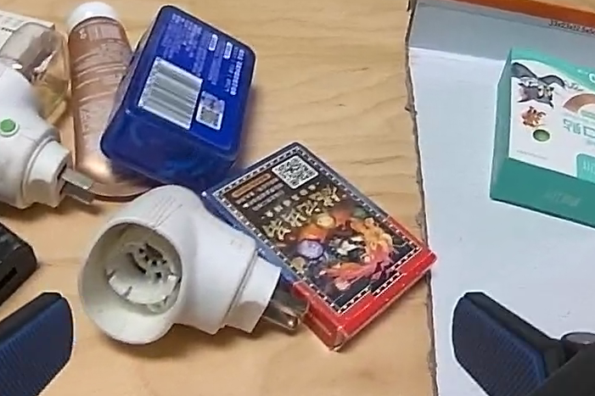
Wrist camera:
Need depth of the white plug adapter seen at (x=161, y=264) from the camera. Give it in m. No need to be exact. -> Approx. 0.23 meters.
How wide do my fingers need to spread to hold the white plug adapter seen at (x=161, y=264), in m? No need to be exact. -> Approx. 0.07 meters.
